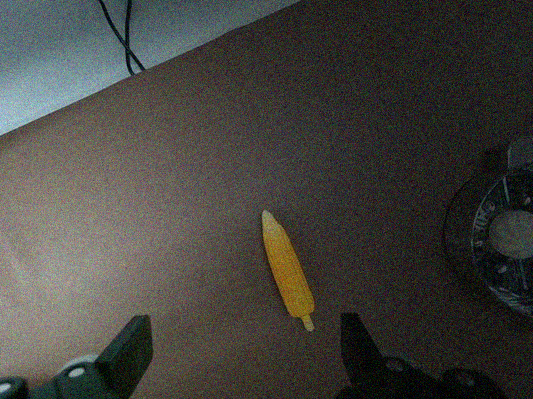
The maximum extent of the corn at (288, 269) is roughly 22 centimeters.
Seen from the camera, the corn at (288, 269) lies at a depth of 51 centimeters.
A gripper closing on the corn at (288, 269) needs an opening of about 5 centimeters.
